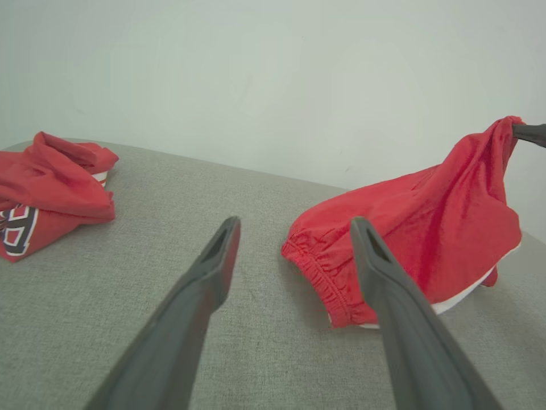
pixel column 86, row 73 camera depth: 499 millimetres
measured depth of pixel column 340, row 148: 623 millimetres
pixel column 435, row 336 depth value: 58 millimetres
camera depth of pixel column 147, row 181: 355 millimetres
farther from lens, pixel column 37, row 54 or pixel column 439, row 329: pixel column 37, row 54
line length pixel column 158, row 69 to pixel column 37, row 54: 200 millimetres
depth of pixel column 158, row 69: 508 millimetres
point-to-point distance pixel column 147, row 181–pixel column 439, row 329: 357 millimetres
